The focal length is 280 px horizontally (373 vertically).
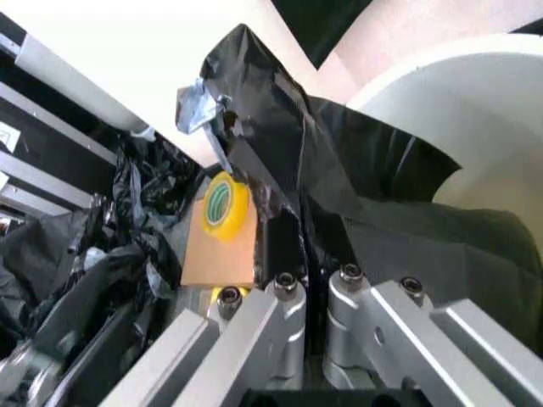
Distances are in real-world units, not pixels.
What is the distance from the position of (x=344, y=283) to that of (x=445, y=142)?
0.844ft

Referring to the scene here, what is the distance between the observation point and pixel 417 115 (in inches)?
10.62

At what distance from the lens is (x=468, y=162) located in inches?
11.02

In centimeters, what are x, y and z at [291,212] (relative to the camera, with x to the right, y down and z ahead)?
(1.0, 0.3, 11.9)

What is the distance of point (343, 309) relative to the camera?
8.4cm

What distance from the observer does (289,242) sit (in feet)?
0.348

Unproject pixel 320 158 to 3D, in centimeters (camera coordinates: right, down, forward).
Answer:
(2.6, -1.7, 13.4)

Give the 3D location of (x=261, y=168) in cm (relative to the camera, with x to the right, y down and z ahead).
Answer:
(-0.3, -1.3, 12.9)

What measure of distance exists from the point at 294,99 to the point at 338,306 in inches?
3.13

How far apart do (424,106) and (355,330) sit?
9.36 inches

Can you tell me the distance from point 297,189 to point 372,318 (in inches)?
2.18

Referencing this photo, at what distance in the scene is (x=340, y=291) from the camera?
8.4cm

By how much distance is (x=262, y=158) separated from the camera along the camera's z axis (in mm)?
127

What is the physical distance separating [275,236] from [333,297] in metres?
0.032

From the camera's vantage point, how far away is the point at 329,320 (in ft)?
0.291

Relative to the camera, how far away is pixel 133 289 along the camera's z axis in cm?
70.7

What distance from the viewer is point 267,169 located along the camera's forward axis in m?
0.126
